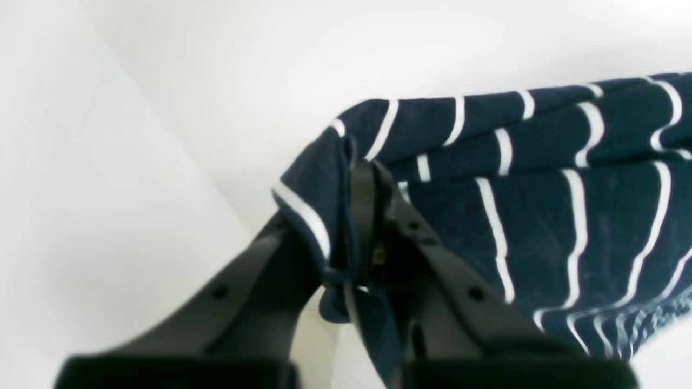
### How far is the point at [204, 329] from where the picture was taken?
2 inches

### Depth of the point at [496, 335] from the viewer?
2 inches

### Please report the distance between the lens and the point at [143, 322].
19 inches

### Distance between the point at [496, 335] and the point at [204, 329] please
2 inches

